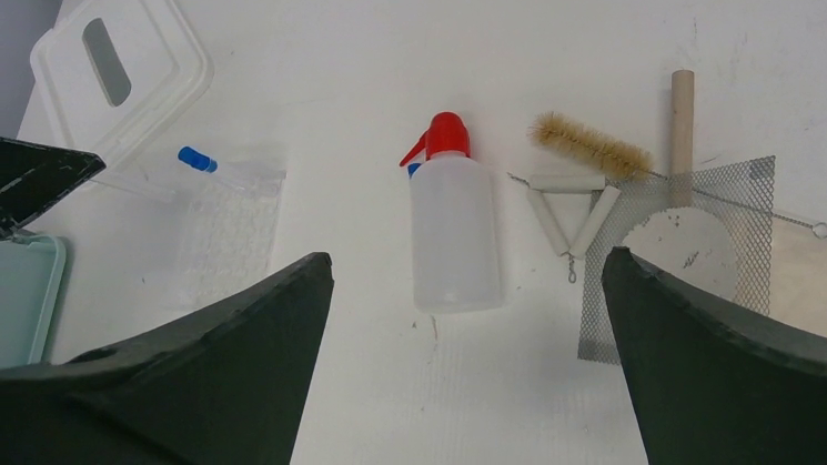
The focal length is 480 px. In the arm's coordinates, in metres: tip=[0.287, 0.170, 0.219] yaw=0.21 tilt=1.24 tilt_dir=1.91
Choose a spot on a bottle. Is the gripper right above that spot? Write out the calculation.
Bottle: at (455, 273)
Going straight down, the gripper lands at: (572, 319)
Offset right in the picture ≈ -0.066 m
Offset up in the picture ≈ 0.027 m
Picture right, in the arm's axes = (cos(yaw), sin(yaw)) = (cos(0.21), sin(0.21)) = (0.978, 0.208)
Picture up, in the arm's axes = (-sin(yaw), cos(yaw)) = (-0.208, 0.978)
Move = offset right · picture right + offset up · picture up = -0.066 · (0.978, 0.208) + 0.027 · (-0.208, 0.978) = (-0.070, 0.013) m
New position = tip + move = (0.287, 0.170) + (-0.070, 0.013) = (0.217, 0.183) m
Length of the move = √((-0.070)² + 0.013²) = 0.071 m
Lined up (within 0.02 m)? 0.071 ≥ 0.02, so no
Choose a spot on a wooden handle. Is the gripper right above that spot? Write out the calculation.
Wooden handle: at (681, 81)
Going straight down, the gripper lands at: (572, 319)
Offset right in the picture ≈ 0.088 m
Offset up in the picture ≈ 0.150 m
Picture right, in the arm's axes = (cos(yaw), sin(yaw)) = (cos(0.21), sin(0.21)) = (0.978, 0.208)
Picture up, in the arm's axes = (-sin(yaw), cos(yaw)) = (-0.208, 0.978)
Move = offset right · picture right + offset up · picture up = 0.088 · (0.978, 0.208) + 0.150 · (-0.208, 0.978) = (0.055, 0.165) m
New position = tip + move = (0.287, 0.170) + (0.055, 0.165) = (0.342, 0.335) m
Length of the move = √(0.055² + 0.165²) = 0.174 m
Lined up (within 0.02 m)? 0.174 ≥ 0.02, so no
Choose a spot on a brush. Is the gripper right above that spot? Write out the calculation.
Brush: at (622, 160)
Going straight down, the gripper lands at: (572, 319)
Offset right in the picture ≈ 0.044 m
Offset up in the picture ≈ 0.106 m
Picture right, in the arm's axes = (cos(yaw), sin(yaw)) = (cos(0.21), sin(0.21)) = (0.978, 0.208)
Picture up, in the arm's axes = (-sin(yaw), cos(yaw)) = (-0.208, 0.978)
Move = offset right · picture right + offset up · picture up = 0.044 · (0.978, 0.208) + 0.106 · (-0.208, 0.978) = (0.021, 0.113) m
New position = tip + move = (0.287, 0.170) + (0.021, 0.113) = (0.308, 0.283) m
Length of the move = √(0.021² + 0.113²) = 0.115 m
Lined up (within 0.02 m)? 0.115 ≥ 0.02, so no
